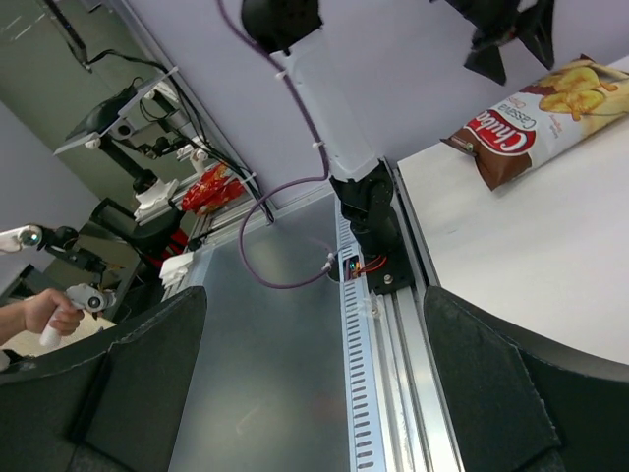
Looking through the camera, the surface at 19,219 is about 213.9 cm away.
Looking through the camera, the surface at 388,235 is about 60.0 cm away.
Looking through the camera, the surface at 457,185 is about 66.7 cm away.
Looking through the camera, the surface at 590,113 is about 55.8 cm away.
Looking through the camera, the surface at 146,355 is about 9.7 cm away.
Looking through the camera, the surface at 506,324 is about 9.9 cm away.
